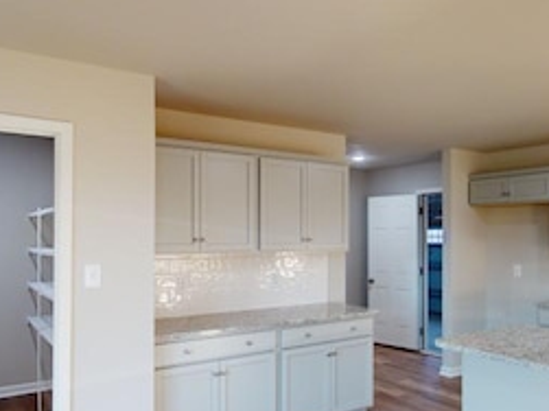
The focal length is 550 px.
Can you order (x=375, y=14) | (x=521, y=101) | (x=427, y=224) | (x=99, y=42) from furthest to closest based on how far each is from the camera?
(x=427, y=224) > (x=521, y=101) > (x=99, y=42) > (x=375, y=14)

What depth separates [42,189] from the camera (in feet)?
17.8

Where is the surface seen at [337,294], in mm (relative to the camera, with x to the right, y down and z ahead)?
(601, 807, 4872)

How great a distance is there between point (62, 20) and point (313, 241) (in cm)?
248

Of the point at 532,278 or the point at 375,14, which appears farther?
the point at 532,278

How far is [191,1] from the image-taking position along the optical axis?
89.2 inches

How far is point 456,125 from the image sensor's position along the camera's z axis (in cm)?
445

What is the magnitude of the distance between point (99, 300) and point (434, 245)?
15.2ft

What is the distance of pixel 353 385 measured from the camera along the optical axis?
164 inches

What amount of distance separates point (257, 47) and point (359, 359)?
8.43 feet

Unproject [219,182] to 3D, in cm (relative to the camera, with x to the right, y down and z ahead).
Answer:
(-36, -15, 397)

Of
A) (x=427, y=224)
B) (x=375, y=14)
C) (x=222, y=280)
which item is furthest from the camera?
(x=427, y=224)

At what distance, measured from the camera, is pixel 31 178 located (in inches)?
212

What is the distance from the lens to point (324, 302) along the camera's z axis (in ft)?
15.7

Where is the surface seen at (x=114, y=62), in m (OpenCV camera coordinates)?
(-0.82, -0.75, 3.07)

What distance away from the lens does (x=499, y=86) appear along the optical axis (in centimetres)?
330

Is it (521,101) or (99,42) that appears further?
(521,101)

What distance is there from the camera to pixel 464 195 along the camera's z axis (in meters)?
5.55

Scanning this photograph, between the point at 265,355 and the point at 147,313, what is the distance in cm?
97

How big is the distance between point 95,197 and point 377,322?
16.2ft

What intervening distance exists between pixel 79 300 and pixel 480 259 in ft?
13.6

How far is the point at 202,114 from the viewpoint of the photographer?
428cm
